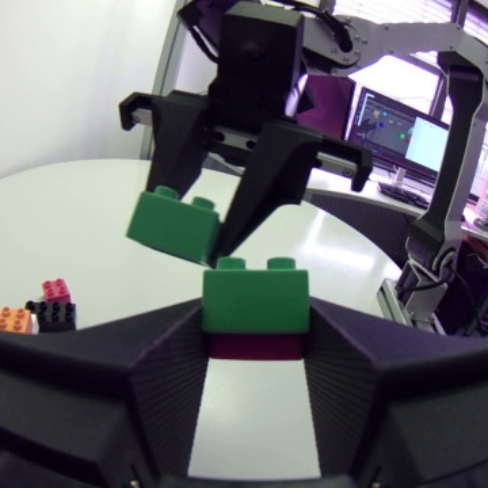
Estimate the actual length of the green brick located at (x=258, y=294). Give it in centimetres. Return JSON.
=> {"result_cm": 3.2}
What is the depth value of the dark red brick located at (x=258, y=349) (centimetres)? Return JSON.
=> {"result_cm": 9.4}
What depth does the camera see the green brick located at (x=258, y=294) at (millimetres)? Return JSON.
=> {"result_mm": 91}
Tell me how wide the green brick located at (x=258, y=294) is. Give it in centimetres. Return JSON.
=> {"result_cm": 2.0}
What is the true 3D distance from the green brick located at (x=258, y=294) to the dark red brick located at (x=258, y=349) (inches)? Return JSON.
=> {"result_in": 0.8}
